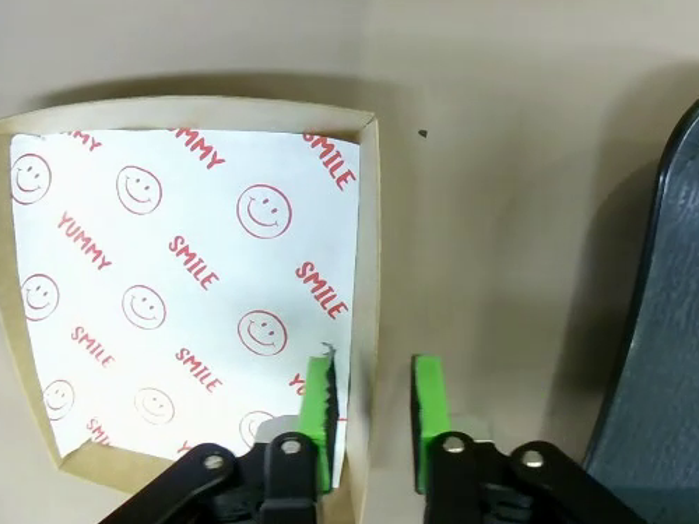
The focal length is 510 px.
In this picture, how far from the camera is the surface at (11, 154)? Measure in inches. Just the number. 5.6
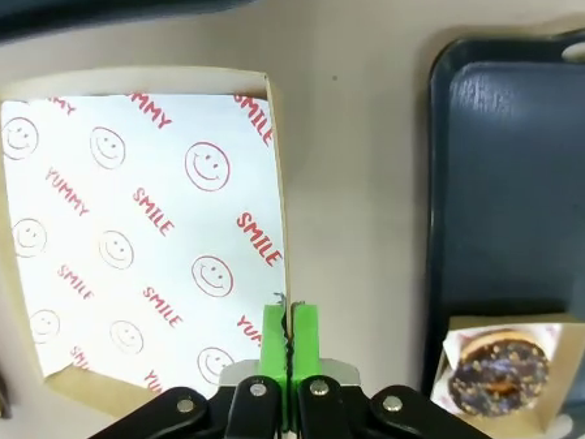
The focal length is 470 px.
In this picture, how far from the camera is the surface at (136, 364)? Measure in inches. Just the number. 17.0
